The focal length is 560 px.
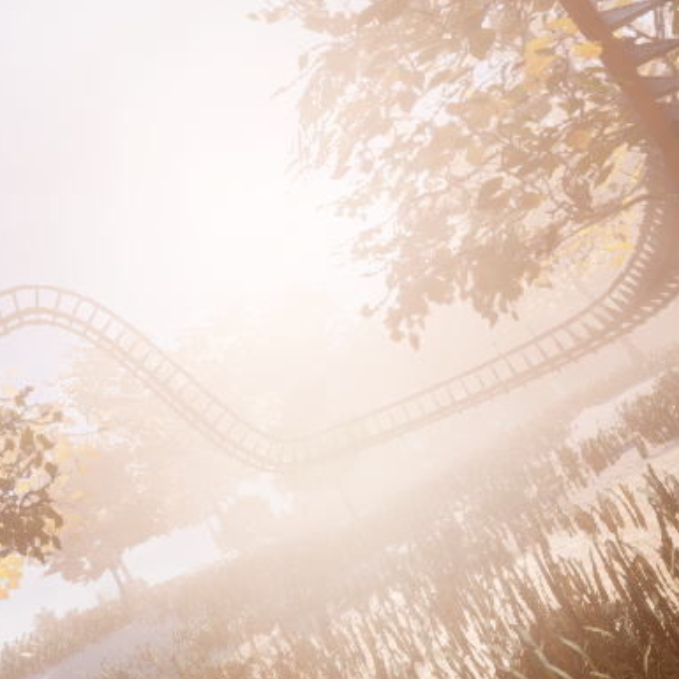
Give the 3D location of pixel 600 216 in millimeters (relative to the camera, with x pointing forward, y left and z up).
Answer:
(14099, -6114, 2877)

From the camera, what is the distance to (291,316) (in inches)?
2961

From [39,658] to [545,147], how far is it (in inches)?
1674

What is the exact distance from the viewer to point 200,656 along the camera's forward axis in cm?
1902

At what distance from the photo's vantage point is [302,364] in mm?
72178

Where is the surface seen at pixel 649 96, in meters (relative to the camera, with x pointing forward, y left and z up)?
(11.47, -5.83, 4.59)

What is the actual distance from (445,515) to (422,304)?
48.6 ft

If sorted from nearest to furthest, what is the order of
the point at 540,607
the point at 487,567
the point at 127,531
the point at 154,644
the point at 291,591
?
1. the point at 540,607
2. the point at 487,567
3. the point at 291,591
4. the point at 154,644
5. the point at 127,531

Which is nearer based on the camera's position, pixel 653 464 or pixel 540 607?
pixel 540 607

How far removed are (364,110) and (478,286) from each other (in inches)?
193

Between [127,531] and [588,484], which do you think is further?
[127,531]

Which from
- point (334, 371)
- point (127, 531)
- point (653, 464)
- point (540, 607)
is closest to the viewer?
point (540, 607)

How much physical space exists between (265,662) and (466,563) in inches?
288

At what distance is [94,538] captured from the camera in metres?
39.1

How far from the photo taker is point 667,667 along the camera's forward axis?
773cm

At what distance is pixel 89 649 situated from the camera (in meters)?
33.0

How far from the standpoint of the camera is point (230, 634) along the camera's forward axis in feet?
71.8

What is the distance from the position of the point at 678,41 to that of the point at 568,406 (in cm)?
3914

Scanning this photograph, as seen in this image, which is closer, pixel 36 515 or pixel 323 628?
pixel 36 515

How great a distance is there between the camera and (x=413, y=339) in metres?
16.3

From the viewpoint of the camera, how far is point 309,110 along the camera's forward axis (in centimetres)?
1711

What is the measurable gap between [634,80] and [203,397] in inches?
1832

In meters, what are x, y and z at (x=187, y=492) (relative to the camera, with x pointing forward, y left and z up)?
(58.36, 16.41, -16.52)
